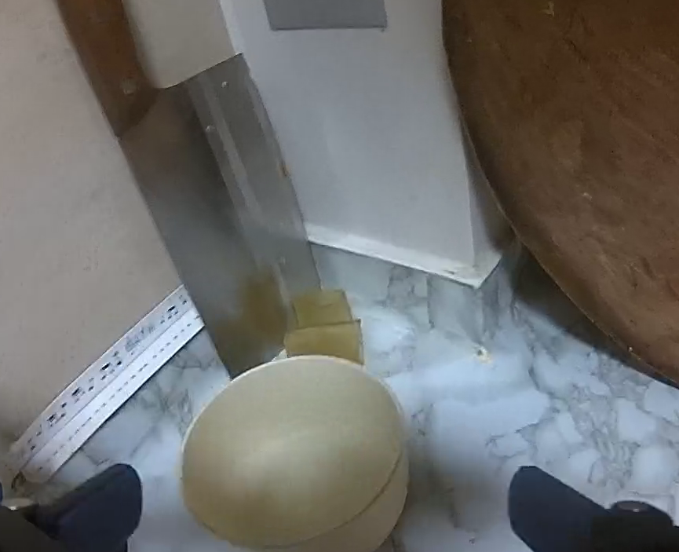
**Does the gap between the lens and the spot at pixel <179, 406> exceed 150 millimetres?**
Yes.

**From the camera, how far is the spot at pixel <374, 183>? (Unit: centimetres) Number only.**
34.5

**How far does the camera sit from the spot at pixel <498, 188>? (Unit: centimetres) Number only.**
28.4

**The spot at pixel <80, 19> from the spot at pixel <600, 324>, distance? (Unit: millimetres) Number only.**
311

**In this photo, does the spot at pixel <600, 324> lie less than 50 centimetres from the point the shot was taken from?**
Yes.

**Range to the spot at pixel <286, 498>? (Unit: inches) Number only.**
11.8

